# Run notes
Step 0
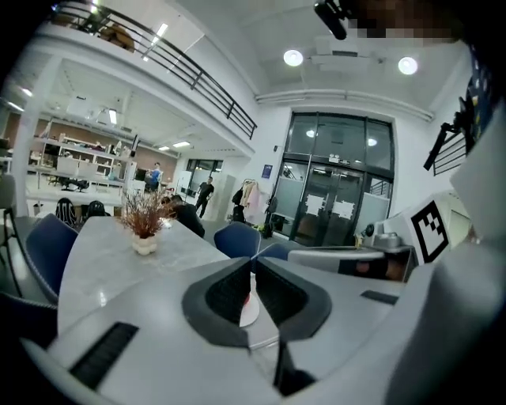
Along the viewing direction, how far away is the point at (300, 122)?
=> 3.71 metres
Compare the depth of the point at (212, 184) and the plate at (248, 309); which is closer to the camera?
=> The plate at (248, 309)
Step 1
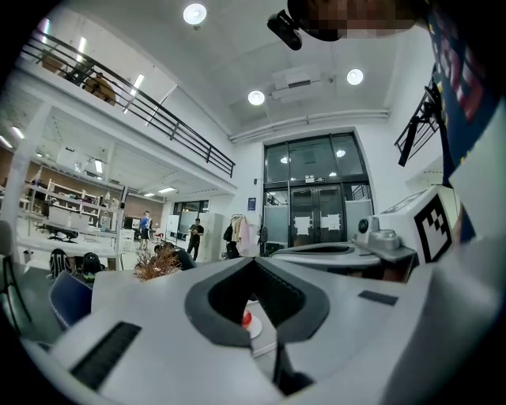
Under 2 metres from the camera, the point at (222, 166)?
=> No
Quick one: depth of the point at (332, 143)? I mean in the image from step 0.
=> 3.16 metres
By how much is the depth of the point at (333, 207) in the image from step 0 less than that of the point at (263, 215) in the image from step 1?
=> 1.12 metres
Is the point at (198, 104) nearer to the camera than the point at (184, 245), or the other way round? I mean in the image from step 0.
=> The point at (184, 245)
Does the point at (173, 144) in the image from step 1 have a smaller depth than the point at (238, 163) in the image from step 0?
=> Yes
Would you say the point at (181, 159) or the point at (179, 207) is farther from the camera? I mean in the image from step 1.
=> The point at (179, 207)
